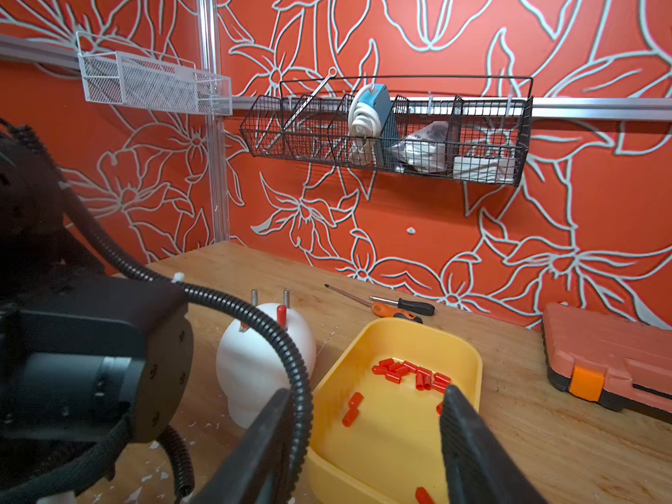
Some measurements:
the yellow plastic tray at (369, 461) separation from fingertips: 28.8 cm
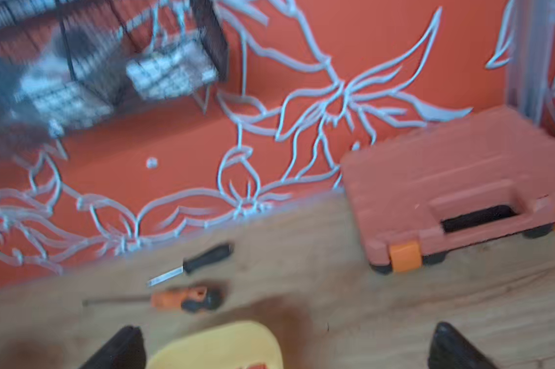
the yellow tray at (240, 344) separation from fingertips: 30.6 cm
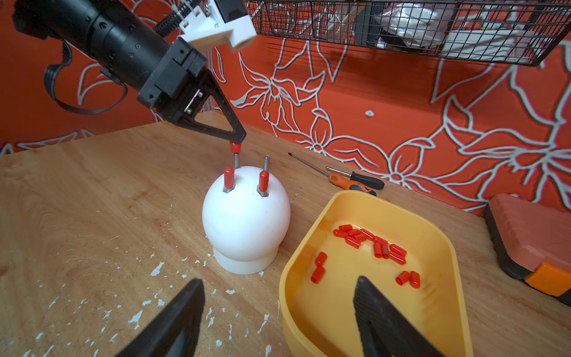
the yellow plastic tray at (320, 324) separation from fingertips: 18.2 cm
